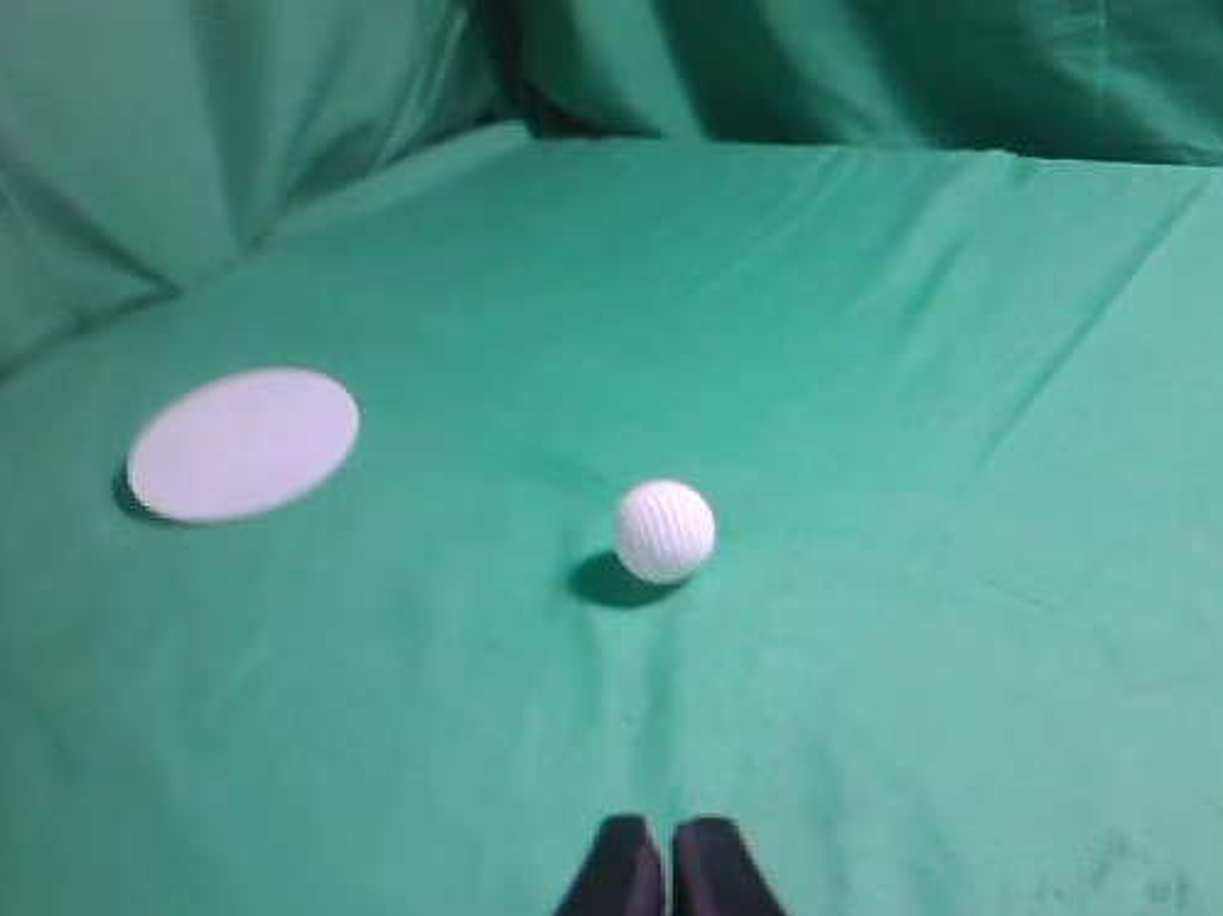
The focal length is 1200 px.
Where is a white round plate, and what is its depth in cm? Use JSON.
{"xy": [259, 435], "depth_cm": 64.5}
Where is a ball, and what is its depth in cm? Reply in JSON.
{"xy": [664, 516], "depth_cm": 46.4}
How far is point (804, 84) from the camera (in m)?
0.796
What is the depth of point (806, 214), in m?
0.731
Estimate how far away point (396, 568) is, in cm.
53.9
